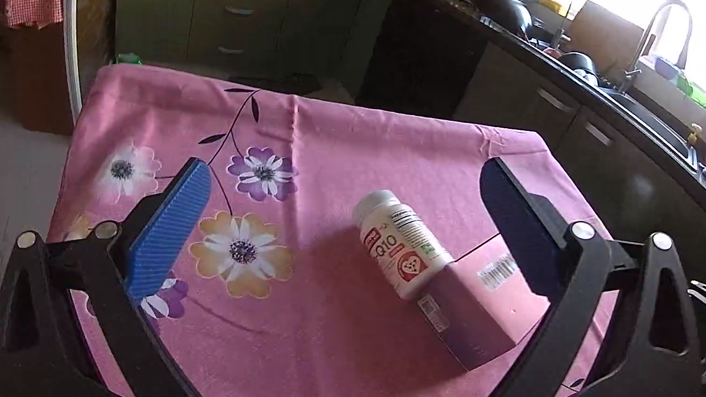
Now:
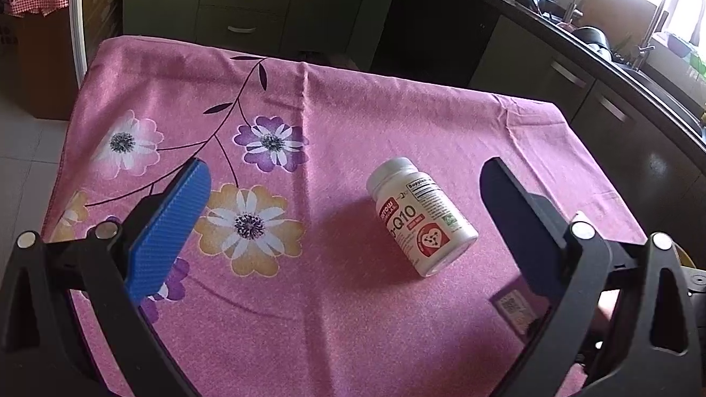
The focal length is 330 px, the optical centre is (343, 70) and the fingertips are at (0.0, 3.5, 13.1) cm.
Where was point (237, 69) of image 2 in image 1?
[230, 101]
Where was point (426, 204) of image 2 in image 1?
[406, 234]
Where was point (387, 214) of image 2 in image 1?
[371, 242]
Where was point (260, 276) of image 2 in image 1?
[253, 297]
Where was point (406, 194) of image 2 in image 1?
[388, 224]
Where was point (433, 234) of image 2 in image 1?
[412, 261]
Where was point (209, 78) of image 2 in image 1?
[204, 109]
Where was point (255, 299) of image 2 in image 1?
[248, 318]
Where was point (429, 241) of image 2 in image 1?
[409, 267]
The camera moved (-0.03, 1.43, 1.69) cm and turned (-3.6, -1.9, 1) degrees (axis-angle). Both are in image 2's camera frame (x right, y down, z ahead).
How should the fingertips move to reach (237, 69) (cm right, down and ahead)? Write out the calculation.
Same point in image 1: (230, 101)
Lens distortion: too large to triangulate
Estimated depth ~ 30.9 cm
Right of the camera ~ -10.3 cm
Down from the camera ~ -0.2 cm
From the fingertips = (right, down, depth) - fingertips = (-10.3, -0.2, 30.9) - (0.0, 3.5, 13.1) = (-10.3, -3.7, 17.8) cm
Between the fingers? no
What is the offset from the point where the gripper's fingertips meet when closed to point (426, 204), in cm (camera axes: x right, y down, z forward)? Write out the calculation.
Same point in image 1: (406, 234)
Lens distortion: too large to triangulate
Estimated depth ~ 19.2 cm
Right of the camera ~ 5.2 cm
Down from the camera ~ 8.5 cm
From the fingertips = (right, down, depth) - fingertips = (5.2, 8.5, 19.2) - (0.0, 3.5, 13.1) = (5.2, 5.0, 6.1) cm
Between the fingers? no
